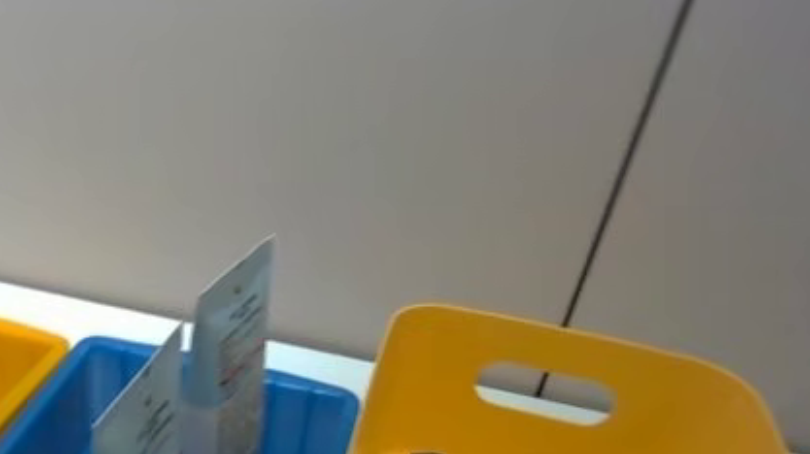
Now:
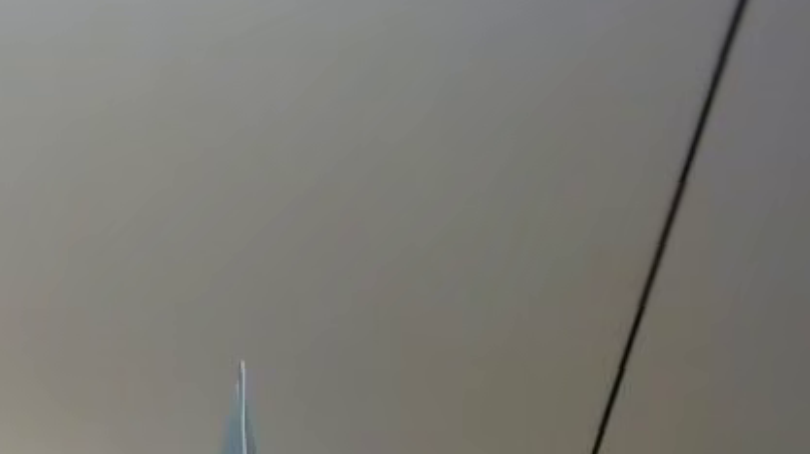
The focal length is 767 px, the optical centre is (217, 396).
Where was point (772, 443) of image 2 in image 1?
[787, 197]
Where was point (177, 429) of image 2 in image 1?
[201, 193]
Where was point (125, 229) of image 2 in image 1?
out of view
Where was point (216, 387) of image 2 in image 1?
[240, 146]
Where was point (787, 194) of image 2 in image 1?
out of view
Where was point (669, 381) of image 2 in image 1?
[690, 131]
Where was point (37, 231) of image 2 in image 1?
out of view
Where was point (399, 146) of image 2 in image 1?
out of view
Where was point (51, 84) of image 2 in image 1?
out of view
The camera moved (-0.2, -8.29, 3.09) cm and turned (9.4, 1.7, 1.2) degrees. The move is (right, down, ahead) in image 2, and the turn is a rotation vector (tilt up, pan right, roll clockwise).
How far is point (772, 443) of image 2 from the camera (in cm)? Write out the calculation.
Same point in image 1: (787, 197)
Lens distortion: too large to triangulate
Depth by eye ~ 47.4 cm
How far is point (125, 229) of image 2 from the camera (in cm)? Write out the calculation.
Same point in image 1: out of view, so can't triangulate
Depth by eye ~ 51.0 cm
